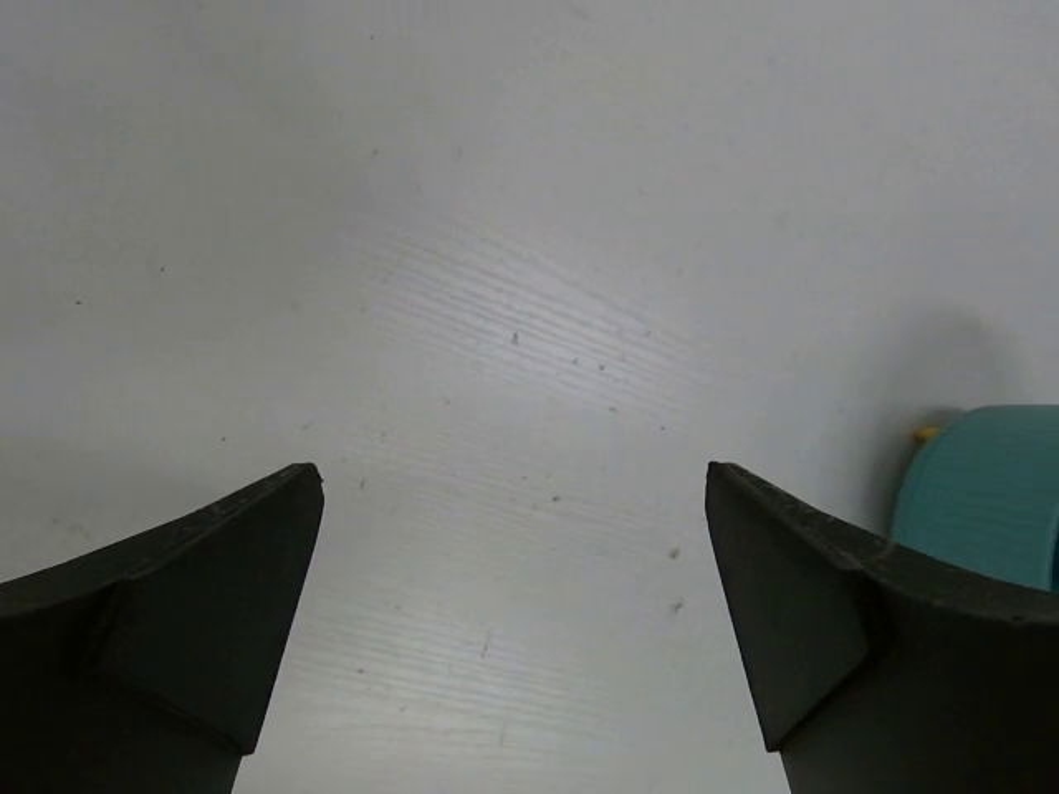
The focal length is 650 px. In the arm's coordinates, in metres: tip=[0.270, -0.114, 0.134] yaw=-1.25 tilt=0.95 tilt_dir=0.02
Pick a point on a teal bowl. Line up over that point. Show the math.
Teal bowl: pixel (977, 508)
Going straight down, the gripper lands at: (402, 447)
Gap right in the picture ~ 0.267 m
Gap up in the picture ~ -0.035 m
Picture right, in the arm's axes = (cos(yaw), sin(yaw)) = (cos(-1.25), sin(-1.25)) = (0.315, -0.949)
Picture up, in the arm's axes = (-sin(yaw), cos(yaw)) = (0.949, 0.315)
Move = gap right * picture right + gap up * picture up = 0.267 * (0.315, -0.949) + (-0.035) * (0.949, 0.315) = (0.051, -0.264) m
New position = tip + move = (0.270, -0.114) + (0.051, -0.264) = (0.321, -0.378) m
Distance to move = sqrt(0.051**2 + (-0.264)**2) = 0.269 m
Already lined up (within 0.02 m)? 0.269 >= 0.02, so no
